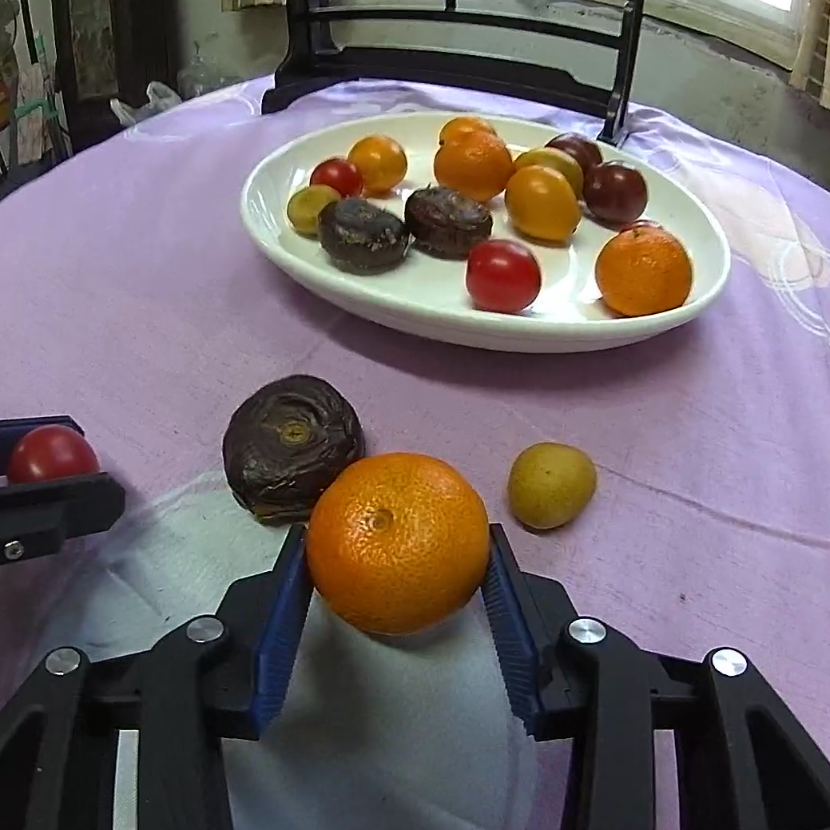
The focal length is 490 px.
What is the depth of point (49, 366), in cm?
19.1
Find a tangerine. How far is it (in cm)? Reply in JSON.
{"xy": [477, 166], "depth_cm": 24.0}
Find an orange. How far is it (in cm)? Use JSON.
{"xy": [397, 534], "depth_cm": 10.0}
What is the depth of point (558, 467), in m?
0.134
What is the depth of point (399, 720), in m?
0.109
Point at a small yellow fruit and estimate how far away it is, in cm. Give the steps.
Position in the image: (553, 476)
Endpoints: (552, 442), (552, 529)
Size in the image = 529 - 442 = 87 px
Real size: about 2.5 cm
Distance = focal length * real size / size in the image = 490 * 2.5 / 87 = 14.1 cm
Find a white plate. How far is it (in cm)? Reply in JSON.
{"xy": [565, 328], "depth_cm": 14.8}
